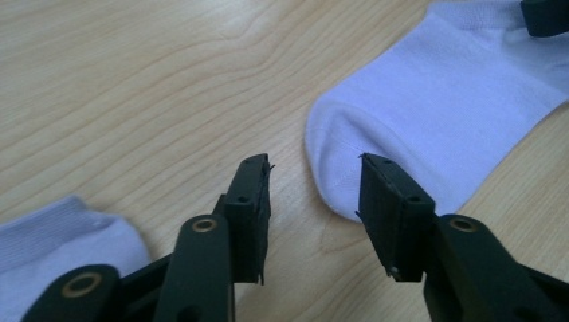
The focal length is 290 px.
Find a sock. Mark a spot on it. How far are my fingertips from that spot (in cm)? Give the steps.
Where the fingertips would meet: pixel (311, 177), depth ≈ 11.2 cm
Sock: pixel (439, 106), depth ≈ 14.8 cm
Ahead = object depth − fingertip depth = 14.8 − 11.2 = 3.6 cm
Right of the fingertips ≈ 6.9 cm
Down from the fingertips ≈ -3.4 cm
Total distance = √(ahead² + right² + down²) = √(3.6² + 6.9² + (-3.4)²) = 8.5 cm
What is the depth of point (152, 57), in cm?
15.7
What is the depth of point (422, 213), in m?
0.070
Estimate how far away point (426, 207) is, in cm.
7.0
